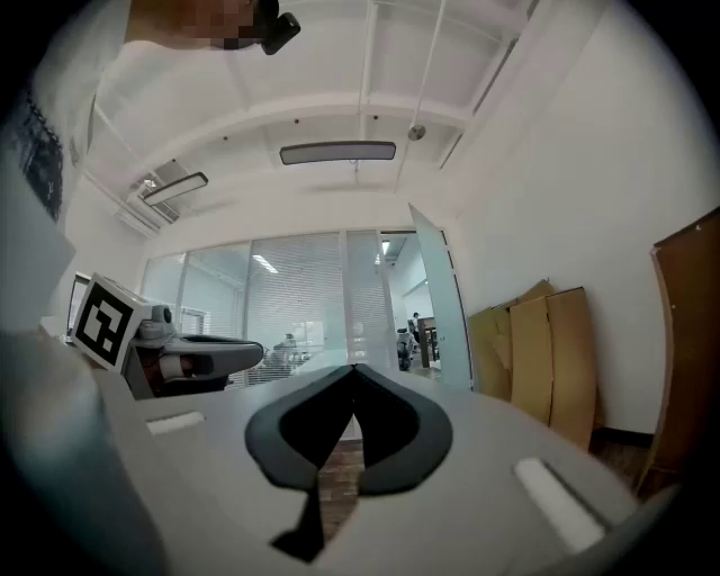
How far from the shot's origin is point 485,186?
146.4 centimetres

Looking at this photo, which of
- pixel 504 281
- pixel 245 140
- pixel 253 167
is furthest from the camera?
pixel 253 167

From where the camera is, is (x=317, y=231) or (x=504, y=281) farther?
(x=317, y=231)

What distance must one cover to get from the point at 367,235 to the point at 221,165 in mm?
2510

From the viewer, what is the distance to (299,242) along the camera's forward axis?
1.836 m

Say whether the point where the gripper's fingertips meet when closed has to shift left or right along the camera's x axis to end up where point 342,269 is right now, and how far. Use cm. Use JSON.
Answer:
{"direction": "left", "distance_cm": 15.7}

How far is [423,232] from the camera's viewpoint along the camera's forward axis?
148.6 cm

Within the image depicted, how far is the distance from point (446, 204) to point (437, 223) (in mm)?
422

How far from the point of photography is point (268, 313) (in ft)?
5.256

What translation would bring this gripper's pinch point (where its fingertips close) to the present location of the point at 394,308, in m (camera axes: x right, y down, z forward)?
(0.380, 0.221, 1.611)

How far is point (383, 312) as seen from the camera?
168.7 centimetres

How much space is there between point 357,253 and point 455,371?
1.505 meters

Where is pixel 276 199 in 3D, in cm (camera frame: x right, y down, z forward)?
(-107.9, -109.0, 198.7)

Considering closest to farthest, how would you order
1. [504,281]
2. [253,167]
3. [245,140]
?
1. [504,281]
2. [245,140]
3. [253,167]

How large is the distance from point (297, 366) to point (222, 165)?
299.5 centimetres

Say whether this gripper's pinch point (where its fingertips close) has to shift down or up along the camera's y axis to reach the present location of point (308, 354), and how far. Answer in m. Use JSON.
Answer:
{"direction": "down", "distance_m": 0.645}

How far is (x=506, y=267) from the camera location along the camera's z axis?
4.216ft

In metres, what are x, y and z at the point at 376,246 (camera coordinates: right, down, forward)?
(0.205, -0.399, 1.880)

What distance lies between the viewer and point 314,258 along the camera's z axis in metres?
1.795

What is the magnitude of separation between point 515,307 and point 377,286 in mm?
1246

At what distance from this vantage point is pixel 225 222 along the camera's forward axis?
6.111 ft

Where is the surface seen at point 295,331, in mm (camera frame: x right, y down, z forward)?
(-615, 481, 1575)

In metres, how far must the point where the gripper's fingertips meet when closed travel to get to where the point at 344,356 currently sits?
1.581

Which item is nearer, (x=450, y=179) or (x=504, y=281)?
(x=504, y=281)

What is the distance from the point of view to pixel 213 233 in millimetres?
1810

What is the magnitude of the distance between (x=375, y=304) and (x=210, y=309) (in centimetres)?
183.8
